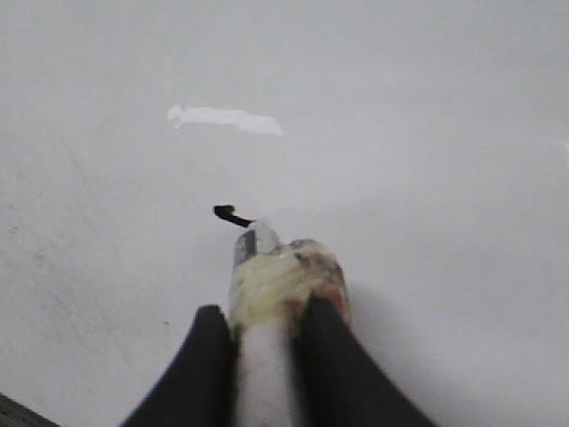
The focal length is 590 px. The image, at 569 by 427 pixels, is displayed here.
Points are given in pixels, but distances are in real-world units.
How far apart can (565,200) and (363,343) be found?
0.074 metres

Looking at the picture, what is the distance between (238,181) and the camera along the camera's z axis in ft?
0.670

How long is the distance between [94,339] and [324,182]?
132mm

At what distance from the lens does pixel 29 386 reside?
281mm

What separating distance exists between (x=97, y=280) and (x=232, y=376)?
0.170 m

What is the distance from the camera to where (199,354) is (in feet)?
0.301

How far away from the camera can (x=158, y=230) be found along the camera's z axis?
226mm

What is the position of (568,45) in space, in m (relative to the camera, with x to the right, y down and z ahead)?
(0.070, -0.042, 0.148)

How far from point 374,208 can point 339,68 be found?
4.4cm

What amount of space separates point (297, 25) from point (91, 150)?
10.5 centimetres

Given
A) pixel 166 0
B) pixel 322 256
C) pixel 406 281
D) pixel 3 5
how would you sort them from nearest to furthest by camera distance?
1. pixel 322 256
2. pixel 406 281
3. pixel 166 0
4. pixel 3 5

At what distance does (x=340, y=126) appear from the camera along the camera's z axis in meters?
0.181

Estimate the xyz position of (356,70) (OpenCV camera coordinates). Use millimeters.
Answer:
(21, -43, 176)

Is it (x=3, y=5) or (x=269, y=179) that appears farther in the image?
(x=3, y=5)

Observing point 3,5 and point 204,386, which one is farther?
point 3,5

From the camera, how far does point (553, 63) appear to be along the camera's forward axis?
15.0cm

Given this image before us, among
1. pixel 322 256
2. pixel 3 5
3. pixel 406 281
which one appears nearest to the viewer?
pixel 322 256

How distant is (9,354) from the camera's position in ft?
0.938

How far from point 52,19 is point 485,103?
176mm

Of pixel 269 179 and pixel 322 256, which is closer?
pixel 322 256

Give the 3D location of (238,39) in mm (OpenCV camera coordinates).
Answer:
(-15, -58, 195)

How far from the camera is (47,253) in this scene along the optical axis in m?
0.261

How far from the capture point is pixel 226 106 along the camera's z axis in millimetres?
201
